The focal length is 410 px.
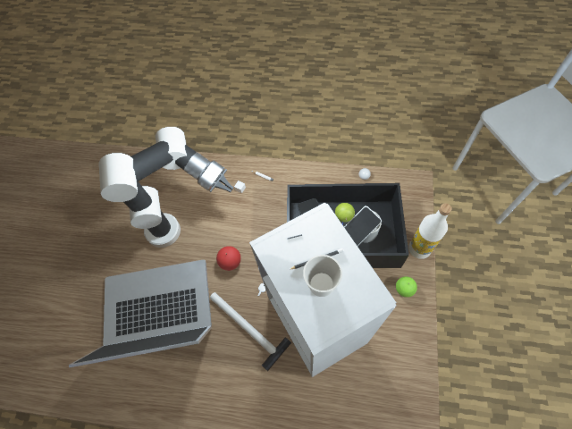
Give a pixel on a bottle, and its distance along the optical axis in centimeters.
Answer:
(430, 232), 122.3 centimeters

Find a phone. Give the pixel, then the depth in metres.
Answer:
[362,224], 1.350 metres

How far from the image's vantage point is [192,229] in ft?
4.87

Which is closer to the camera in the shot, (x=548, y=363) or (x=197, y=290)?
(x=197, y=290)

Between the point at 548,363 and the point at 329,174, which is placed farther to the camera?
the point at 548,363

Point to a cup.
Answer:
(323, 274)

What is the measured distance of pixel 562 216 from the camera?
86.40 inches

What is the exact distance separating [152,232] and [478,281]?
1.59 meters

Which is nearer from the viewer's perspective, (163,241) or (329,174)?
(163,241)

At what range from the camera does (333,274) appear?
86.0 centimetres

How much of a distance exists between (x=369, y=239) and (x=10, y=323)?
1231 millimetres

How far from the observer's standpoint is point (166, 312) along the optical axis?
4.403 feet

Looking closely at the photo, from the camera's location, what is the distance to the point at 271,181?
1557 mm

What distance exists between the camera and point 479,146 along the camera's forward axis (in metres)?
2.42

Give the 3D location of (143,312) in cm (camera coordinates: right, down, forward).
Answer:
(-46.6, 32.0, 134.6)

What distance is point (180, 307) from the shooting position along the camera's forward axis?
1.35m

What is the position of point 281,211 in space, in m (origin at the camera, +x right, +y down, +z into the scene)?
(-0.018, -0.011, 1.500)

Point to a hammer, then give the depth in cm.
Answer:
(254, 333), 128.5 cm

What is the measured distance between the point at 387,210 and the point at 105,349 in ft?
3.35

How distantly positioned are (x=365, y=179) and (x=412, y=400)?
748mm

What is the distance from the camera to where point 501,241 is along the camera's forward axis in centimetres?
215.0
